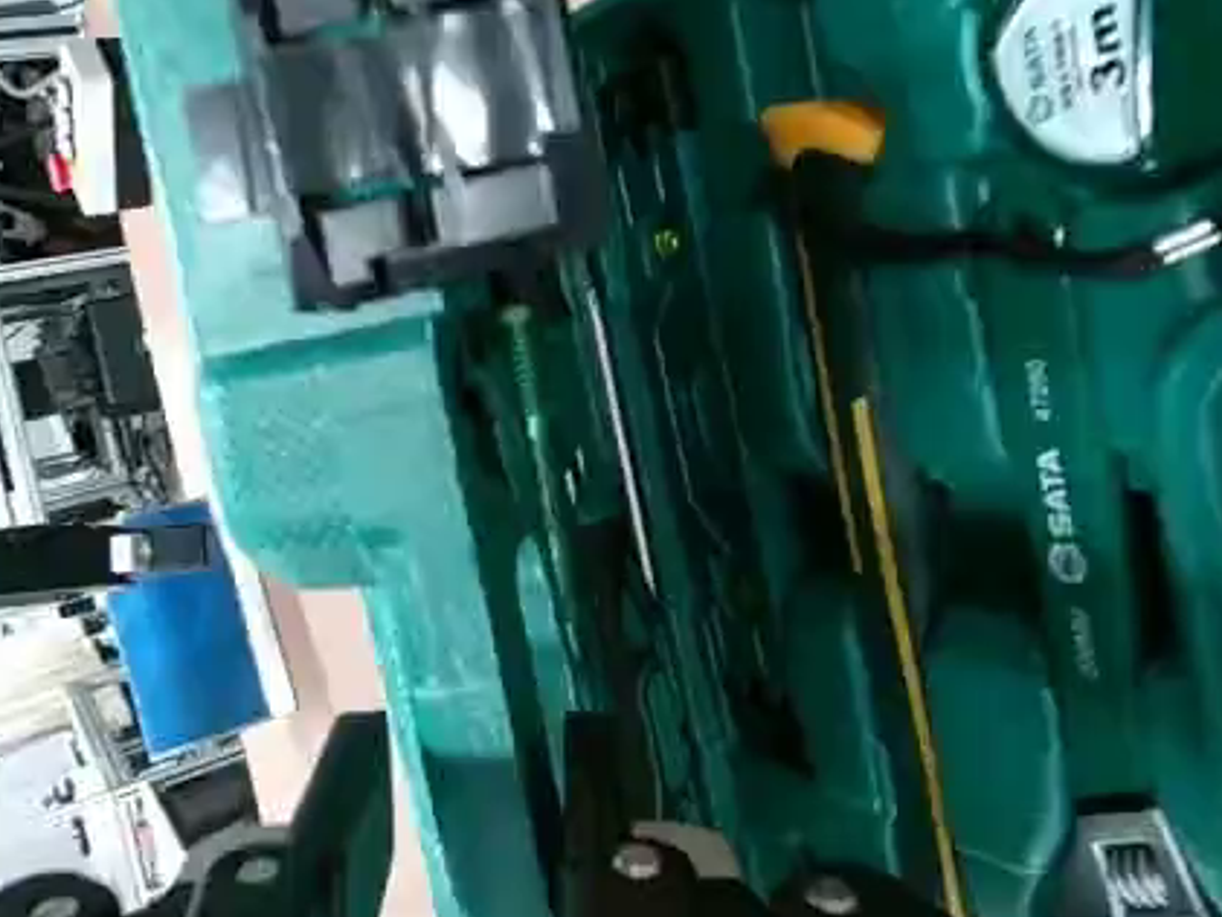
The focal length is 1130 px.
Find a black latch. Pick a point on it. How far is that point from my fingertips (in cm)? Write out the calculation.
Where the fingertips would meet: at (479, 761), depth: about 15.6 cm
Black latch: at (404, 129), depth: about 12.3 cm
Ahead = object depth - fingertip depth = 12.3 - 15.6 = -3.3 cm
Right of the fingertips: about -0.6 cm
Down from the fingertips: about -8.1 cm
Straight-line distance = sqrt(ahead^2 + right^2 + down^2) = sqrt((-3.3)^2 + (-0.6)^2 + (-8.1)^2) = 8.8 cm
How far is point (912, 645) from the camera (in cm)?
30.0
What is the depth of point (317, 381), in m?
0.13
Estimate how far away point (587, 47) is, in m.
0.36
